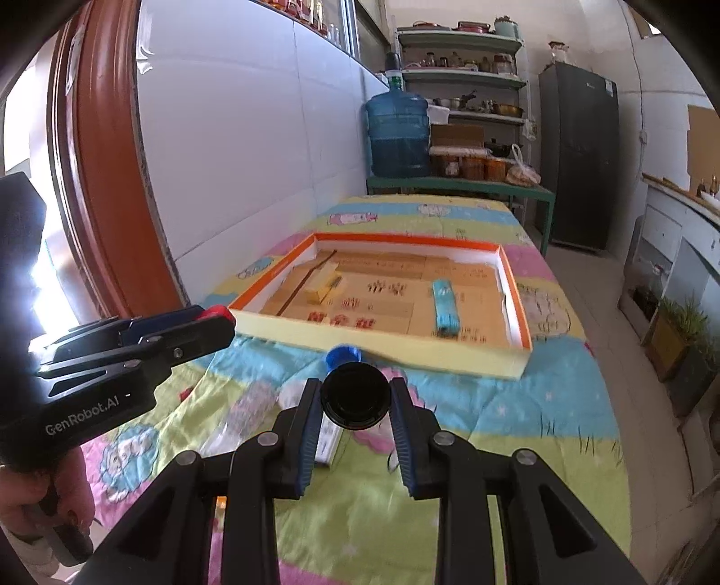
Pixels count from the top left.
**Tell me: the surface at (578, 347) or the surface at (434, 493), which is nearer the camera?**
The surface at (434, 493).

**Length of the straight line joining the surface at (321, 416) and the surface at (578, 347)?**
About 273 millimetres.

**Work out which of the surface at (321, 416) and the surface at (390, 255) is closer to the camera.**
The surface at (321, 416).

